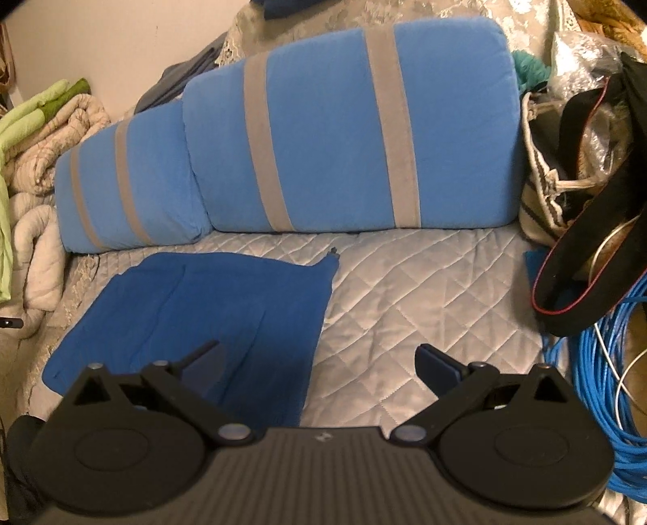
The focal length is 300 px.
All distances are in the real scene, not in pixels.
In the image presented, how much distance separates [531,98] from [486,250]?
255 mm

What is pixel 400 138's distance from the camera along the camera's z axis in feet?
1.254

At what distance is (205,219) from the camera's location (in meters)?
0.604

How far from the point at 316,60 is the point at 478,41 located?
244 millimetres

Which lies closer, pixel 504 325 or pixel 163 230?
pixel 504 325

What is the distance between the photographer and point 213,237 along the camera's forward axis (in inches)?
24.23

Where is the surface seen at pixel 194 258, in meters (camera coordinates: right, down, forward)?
(-0.225, -0.024, 0.499)

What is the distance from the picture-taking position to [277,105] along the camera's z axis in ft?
1.358

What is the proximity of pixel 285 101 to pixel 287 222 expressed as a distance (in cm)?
21.0

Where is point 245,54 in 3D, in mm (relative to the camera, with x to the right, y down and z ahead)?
(-153, -438, 473)

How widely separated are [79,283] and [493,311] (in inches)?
39.10

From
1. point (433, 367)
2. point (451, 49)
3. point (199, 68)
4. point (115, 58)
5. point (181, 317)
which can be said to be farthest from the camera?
point (115, 58)

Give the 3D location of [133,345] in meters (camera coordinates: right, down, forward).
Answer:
(-0.291, 0.114, 0.389)

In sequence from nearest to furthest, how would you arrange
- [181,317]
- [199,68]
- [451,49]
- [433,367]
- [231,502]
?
[231,502] → [433,367] → [451,49] → [181,317] → [199,68]

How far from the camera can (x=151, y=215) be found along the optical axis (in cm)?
59.2

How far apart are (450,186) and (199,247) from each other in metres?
0.500

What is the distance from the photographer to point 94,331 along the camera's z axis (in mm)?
422

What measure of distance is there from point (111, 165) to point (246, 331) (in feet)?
1.823

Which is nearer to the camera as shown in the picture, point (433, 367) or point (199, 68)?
point (433, 367)

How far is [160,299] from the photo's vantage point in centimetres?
44.9

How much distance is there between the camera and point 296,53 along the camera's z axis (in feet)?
1.239

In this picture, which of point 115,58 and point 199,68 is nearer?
point 199,68

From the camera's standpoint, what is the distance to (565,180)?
0.925 ft
